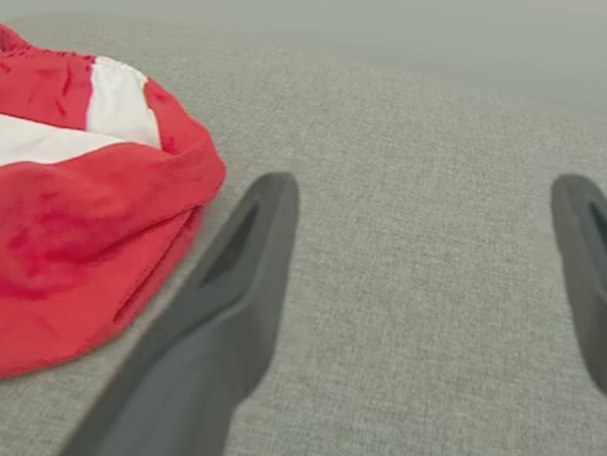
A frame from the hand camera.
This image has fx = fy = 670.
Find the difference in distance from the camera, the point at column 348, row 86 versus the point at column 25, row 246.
16.9 centimeters
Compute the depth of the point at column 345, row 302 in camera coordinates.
28.0 centimeters
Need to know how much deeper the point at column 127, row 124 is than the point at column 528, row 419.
6.0 centimeters
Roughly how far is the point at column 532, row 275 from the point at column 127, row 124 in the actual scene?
18.8 centimeters
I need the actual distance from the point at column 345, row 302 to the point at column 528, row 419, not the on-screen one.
8.5 centimeters
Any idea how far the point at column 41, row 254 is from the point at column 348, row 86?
23.2 centimeters
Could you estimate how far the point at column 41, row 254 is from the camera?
27.3 centimeters
